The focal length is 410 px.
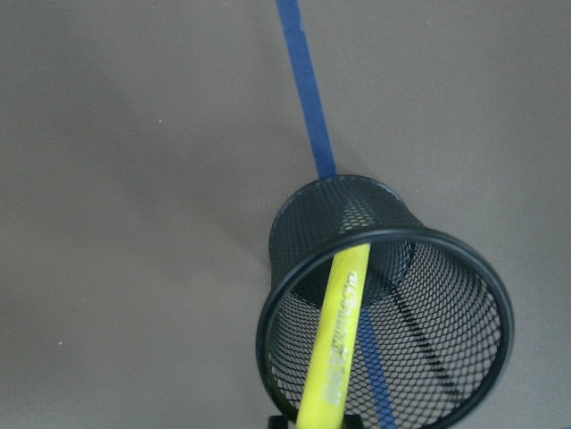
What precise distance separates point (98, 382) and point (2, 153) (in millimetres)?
150

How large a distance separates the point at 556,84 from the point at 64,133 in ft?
0.85

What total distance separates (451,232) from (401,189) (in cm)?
4.1

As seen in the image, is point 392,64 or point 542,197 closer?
point 392,64

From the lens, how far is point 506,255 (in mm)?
245

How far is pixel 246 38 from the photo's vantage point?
20.5 cm

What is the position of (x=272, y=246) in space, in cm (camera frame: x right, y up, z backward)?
(-0.7, -1.6, -22.1)

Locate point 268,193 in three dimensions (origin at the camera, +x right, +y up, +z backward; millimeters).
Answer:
(-10, 13, -229)

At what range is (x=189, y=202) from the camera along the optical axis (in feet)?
0.75

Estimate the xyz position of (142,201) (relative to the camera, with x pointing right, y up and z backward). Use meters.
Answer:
(-0.079, 0.008, -0.229)

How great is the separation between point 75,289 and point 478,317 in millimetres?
220

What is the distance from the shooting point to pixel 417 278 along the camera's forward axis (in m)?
0.23

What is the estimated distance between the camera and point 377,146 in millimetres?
223

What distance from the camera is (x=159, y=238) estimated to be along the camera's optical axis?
0.24 meters

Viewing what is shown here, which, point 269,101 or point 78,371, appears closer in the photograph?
point 269,101

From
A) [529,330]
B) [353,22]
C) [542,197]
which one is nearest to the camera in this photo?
[353,22]

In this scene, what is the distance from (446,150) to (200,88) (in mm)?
135

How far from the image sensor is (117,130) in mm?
217

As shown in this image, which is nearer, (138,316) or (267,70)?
(267,70)

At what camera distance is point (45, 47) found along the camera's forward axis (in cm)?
20.4

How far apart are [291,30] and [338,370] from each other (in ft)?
0.52

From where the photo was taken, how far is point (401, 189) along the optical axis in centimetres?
23.1

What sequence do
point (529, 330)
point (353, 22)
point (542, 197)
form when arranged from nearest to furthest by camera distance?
point (353, 22)
point (542, 197)
point (529, 330)
